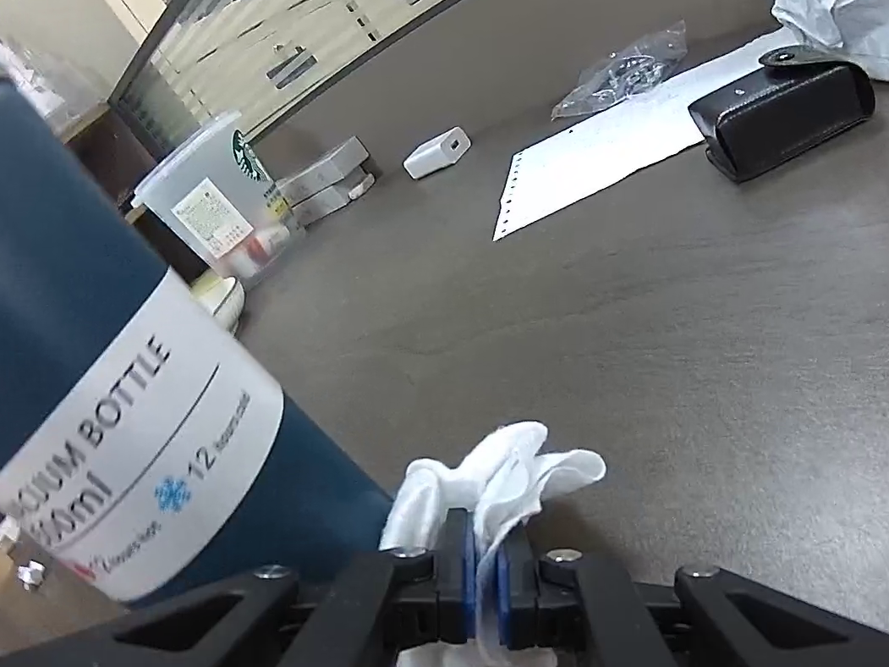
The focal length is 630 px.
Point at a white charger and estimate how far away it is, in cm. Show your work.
Location: (448, 147)
Endpoints: (406, 169), (467, 138)
Size in the image = √((467 − 406)² + (169 − 138)²) = 68 px
True size ≈ 6.1 cm
Distance from the camera = focal length × true size ÷ size in the image = 630 × 6.1 ÷ 68 = 56.5 cm
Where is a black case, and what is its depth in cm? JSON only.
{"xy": [767, 117], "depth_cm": 22.1}
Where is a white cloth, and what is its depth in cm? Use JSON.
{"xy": [504, 480], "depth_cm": 12.5}
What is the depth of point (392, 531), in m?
0.13
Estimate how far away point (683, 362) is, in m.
0.19
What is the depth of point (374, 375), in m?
0.31
